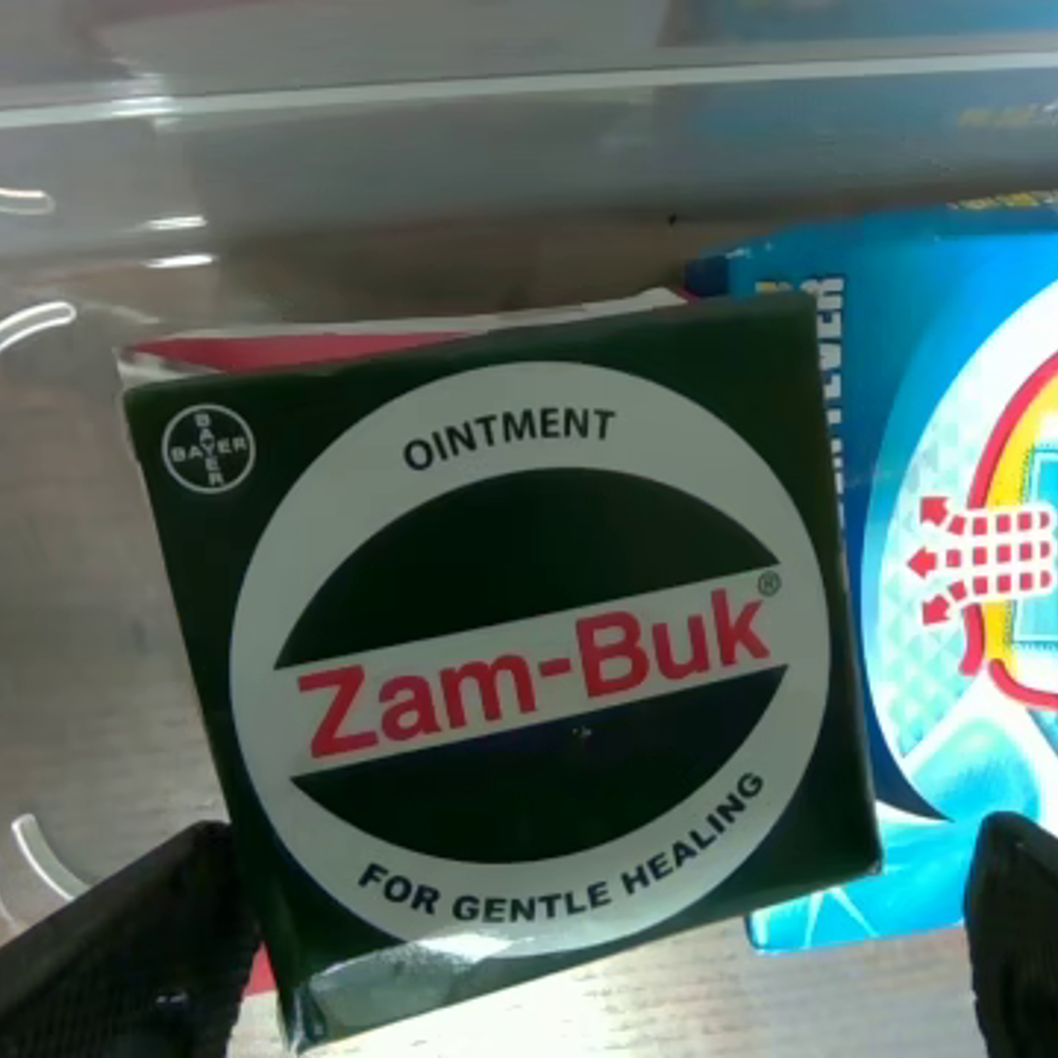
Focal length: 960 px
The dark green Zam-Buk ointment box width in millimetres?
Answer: 58 mm
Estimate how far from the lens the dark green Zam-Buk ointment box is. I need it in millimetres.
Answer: 84 mm
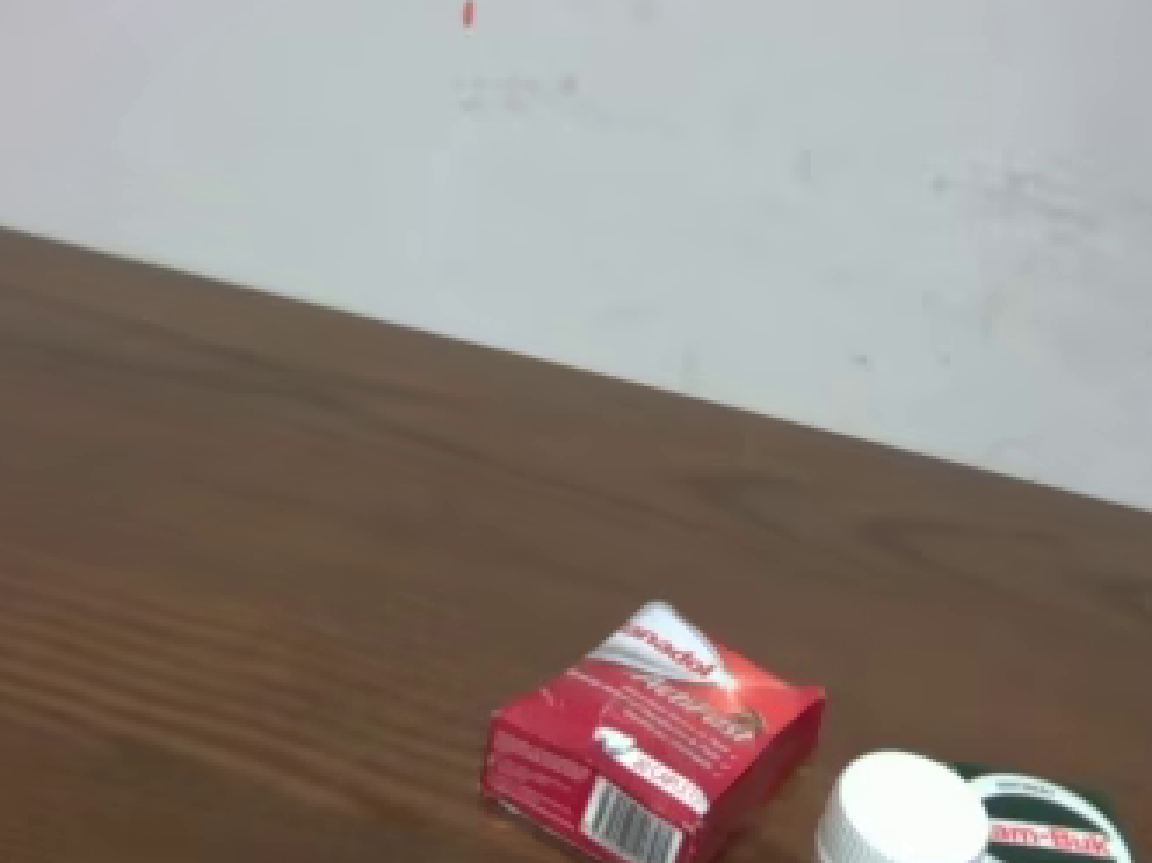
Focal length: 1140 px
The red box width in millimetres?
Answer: 71 mm
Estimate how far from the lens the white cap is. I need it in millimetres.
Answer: 204 mm
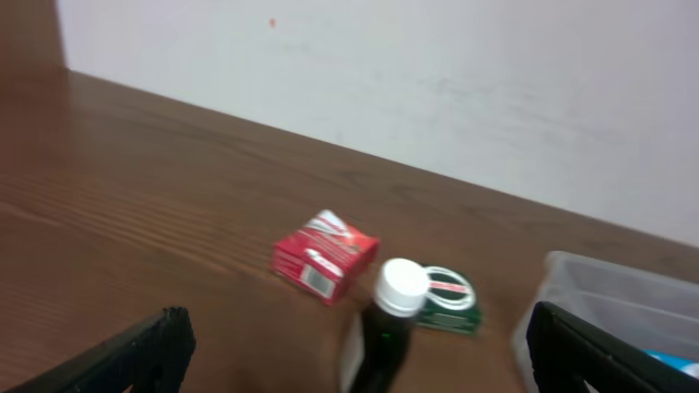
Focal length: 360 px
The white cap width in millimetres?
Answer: 28 mm
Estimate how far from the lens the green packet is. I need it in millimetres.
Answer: 317 mm
